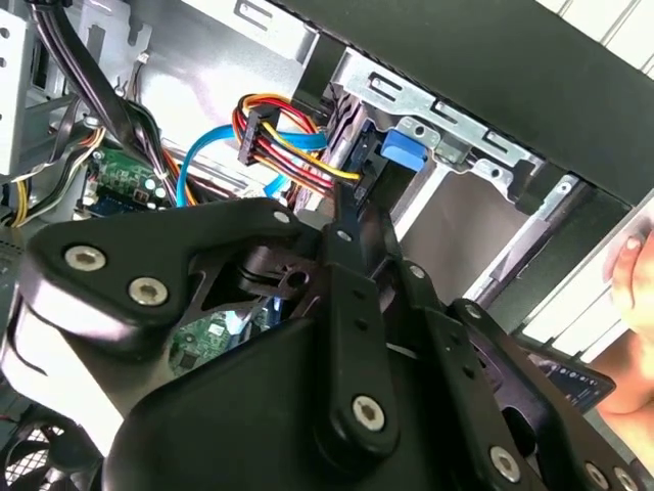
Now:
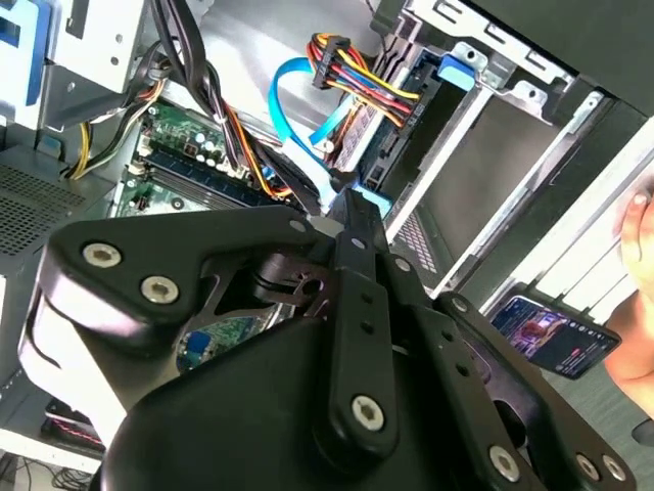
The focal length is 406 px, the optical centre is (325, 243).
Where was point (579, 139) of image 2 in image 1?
[552, 227]
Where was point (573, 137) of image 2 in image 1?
[545, 224]
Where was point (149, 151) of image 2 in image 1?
[94, 200]
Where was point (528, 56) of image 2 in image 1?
[486, 137]
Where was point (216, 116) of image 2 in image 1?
[155, 170]
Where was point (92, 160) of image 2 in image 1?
[37, 205]
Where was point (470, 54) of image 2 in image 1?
[419, 129]
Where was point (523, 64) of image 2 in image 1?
[481, 146]
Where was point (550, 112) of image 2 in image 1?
[517, 194]
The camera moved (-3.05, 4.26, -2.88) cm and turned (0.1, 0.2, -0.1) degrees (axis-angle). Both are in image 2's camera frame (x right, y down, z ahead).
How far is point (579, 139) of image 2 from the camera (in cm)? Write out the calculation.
In image 1: (552, 227)
Lens distortion: small
With the camera's turn undone = (552, 227) rotated by (-0.1, -0.2, 0.1) degrees = (550, 228)
Parallax in y = 228 − 139 = 89 px
Pixels from centre = 228 − 243 = -15 px
Depth = (focal length × move down − pixels from centre × move ahead) / parallax = (406 × 4.26 − (-15) × (-2.88)) / 89 = (1729.56 − 43.2) / 89 = 1686.36 / 89 = 18.9 cm
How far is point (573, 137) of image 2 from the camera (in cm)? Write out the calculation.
In image 1: (545, 224)
Lens distortion: small
With the camera's turn undone = (545, 224) rotated by (-0.1, -0.2, 0.1) degrees = (543, 225)
Parallax in y = 225 − 137 = 88 px
Pixels from centre = 225 − 243 = -18 px
Depth = (focal length × move down − pixels from centre × move ahead) / parallax = (406 × 4.26 − (-18) × (-2.88)) / 88 = (1729.56 − 51.84) / 88 = 1677.72 / 88 = 19.1 cm
